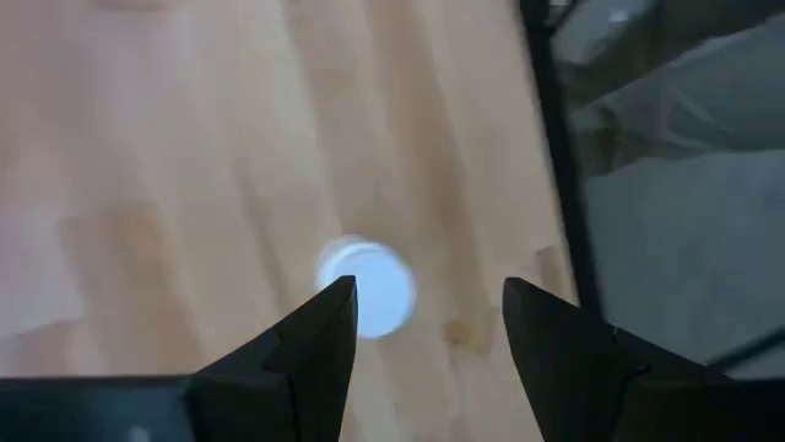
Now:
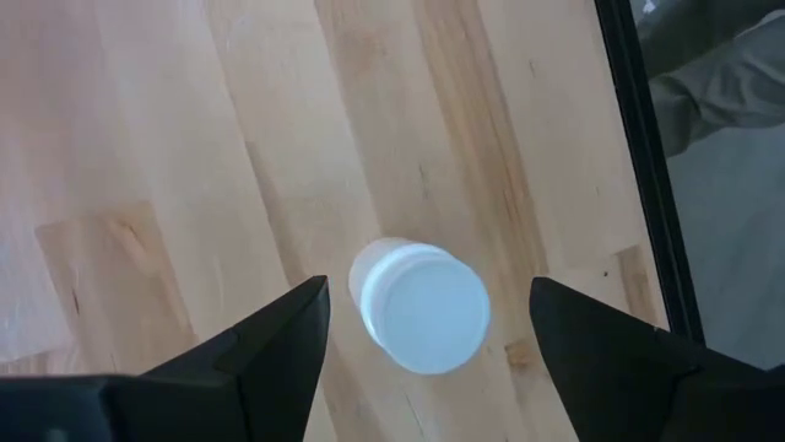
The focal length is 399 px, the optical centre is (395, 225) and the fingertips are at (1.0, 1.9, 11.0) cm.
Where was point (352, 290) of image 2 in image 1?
[317, 277]
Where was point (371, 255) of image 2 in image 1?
[331, 250]
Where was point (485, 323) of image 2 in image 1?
[413, 304]
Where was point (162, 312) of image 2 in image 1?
[161, 293]
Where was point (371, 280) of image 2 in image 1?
[328, 268]
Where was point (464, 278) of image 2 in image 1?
[394, 269]
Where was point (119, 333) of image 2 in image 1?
[124, 309]
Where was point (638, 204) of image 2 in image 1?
[557, 209]
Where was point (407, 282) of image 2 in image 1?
[355, 270]
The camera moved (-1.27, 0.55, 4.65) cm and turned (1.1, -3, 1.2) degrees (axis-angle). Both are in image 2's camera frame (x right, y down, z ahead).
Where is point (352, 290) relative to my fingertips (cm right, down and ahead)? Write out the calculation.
Same point in image 1: (317, 277)
Lens distortion: small
Corrected for the turn = (317, 277) rotated by (-1.1, 3, -1.2) degrees = (339, 286)
Disparity in x = 339 - 352 = -13 px
Pixels from centre = 339 - 395 = -56 px
Depth = (focal length * move right - pixels from centre * move ahead) / disparity = (399 * (-1.27) - (-56) * 4.65) / (-13) = (-506.73 - (-260.4)) / (-13) = -246.33 / (-13) = 18.9 cm
Right of the camera = (x - centre x) * depth / focal length = (352 - 395) * 18.9 / 399 = -2.0 cm
Down from the camera = (y - centre y) * depth / focal length = (290 - 225) * 18.9 / 399 = 3.1 cm
From the fingertips = (right, down, depth) - fingertips = (-2.0, 3.1, 18.9) - (1.0, 1.9, 11.0) = (-3.0, 1.2, 7.9) cm
If I closed now, would that point be between the fingertips? no
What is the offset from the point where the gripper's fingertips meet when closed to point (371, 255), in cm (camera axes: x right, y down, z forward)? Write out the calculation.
Same point in image 1: (331, 250)
Lens distortion: small
Corrected for the turn = (331, 250) rotated by (-1.1, 3, -1.2) degrees = (353, 259)
Disparity in x = 353 - 371 = -18 px
Pixels from centre = 353 - 395 = -42 px
Depth = (focal length * move right - pixels from centre * move ahead) / disparity = (399 * (-1.27) - (-42) * 4.65) / (-18) = (-506.73 - (-195.3)) / (-18) = -311.43 / (-18) = 17.3 cm
Right of the camera = (x - centre x) * depth / focal length = (371 - 395) * 17.3 / 399 = -1.0 cm
Down from the camera = (y - centre y) * depth / focal length = (255 - 225) * 17.3 / 399 = 1.3 cm
From the fingertips = (right, down, depth) - fingertips = (-1.0, 1.3, 17.3) - (1.0, 1.9, 11.0) = (-2.0, -0.6, 6.3) cm
If I closed now, would that point be between the fingertips? no
